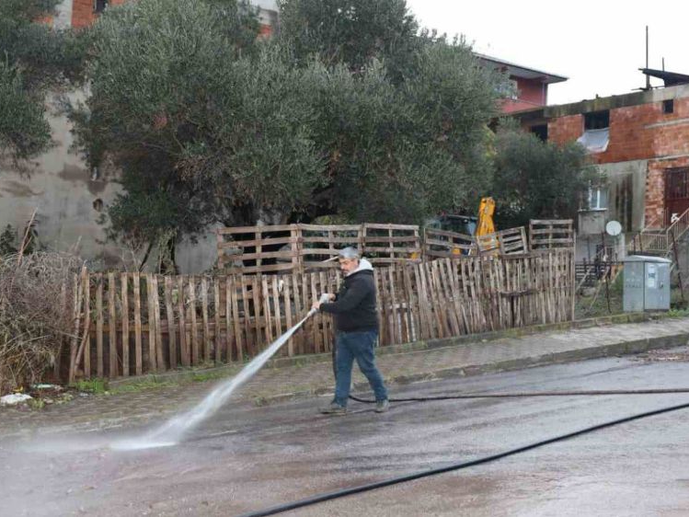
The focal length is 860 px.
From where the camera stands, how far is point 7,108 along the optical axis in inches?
507

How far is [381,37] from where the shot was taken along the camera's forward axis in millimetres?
16391

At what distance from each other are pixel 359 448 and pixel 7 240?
578 inches

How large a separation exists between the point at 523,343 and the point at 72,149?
10.9m

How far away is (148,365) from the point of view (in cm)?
1048

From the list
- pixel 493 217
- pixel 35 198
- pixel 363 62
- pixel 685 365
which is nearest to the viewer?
pixel 685 365

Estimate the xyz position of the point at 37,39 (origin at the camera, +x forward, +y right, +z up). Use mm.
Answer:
(15142, -5473, 3909)

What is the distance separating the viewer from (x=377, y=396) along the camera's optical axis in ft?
27.8

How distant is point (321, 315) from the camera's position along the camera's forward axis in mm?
12363

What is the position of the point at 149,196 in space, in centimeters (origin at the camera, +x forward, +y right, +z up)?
(1629, -373, 119)

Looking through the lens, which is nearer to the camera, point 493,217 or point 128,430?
point 128,430

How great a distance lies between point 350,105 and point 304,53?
2430 millimetres

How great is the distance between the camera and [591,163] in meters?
31.4

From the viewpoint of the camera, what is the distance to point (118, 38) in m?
13.6

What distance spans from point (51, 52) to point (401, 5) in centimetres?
654

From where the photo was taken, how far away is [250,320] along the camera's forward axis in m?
11.5

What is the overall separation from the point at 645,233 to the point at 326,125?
18517 mm

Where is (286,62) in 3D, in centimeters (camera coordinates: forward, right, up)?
(1511, -102, 347)

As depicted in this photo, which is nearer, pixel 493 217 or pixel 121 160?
pixel 121 160

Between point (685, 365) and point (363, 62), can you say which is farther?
point (363, 62)

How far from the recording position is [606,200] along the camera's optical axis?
3213 centimetres

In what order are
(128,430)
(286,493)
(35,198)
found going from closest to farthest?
(286,493)
(128,430)
(35,198)

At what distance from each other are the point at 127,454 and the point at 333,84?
8.84 m
